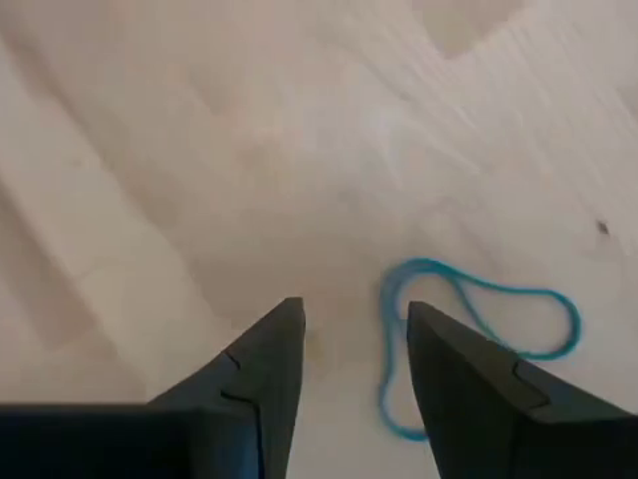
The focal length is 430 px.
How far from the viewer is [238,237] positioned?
0.606 ft

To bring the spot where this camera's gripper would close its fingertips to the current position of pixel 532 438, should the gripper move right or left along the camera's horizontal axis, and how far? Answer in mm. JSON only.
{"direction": "right", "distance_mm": 18}

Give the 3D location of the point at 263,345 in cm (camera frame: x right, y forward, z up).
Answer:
(-1.0, 7.7, -1.9)

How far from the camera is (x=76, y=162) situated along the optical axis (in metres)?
0.188

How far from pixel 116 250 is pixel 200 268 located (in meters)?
0.038

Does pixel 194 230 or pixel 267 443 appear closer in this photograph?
pixel 267 443

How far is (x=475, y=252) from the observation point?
0.586 ft

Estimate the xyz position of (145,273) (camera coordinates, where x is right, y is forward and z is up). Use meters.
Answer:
(-0.076, 0.188, -0.015)

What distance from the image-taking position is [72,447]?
35mm

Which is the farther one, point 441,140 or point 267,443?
point 441,140

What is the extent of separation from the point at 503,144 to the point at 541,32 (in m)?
0.047

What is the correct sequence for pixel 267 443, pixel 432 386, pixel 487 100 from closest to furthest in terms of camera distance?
pixel 267 443 < pixel 432 386 < pixel 487 100

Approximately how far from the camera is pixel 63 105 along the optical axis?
187 millimetres

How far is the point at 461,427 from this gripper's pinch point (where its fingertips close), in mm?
39

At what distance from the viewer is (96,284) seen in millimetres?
189

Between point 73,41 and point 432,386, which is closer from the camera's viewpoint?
point 432,386

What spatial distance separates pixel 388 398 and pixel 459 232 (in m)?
0.076

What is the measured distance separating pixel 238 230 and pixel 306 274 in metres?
0.035

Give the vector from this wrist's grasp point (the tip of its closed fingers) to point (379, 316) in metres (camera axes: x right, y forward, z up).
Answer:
(0.015, 0.073, -0.013)

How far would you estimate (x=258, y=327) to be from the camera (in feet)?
0.278

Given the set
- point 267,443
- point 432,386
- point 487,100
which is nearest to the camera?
point 267,443

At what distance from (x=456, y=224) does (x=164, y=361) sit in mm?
139

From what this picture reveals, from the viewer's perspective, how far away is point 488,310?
179mm

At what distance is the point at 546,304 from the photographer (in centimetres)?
17.7

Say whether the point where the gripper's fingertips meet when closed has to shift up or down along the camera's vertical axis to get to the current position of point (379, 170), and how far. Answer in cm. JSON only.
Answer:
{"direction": "up", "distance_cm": 4.8}

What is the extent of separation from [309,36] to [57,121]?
0.379 ft

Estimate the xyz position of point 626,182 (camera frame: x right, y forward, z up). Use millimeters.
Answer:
(125, 174, 23)
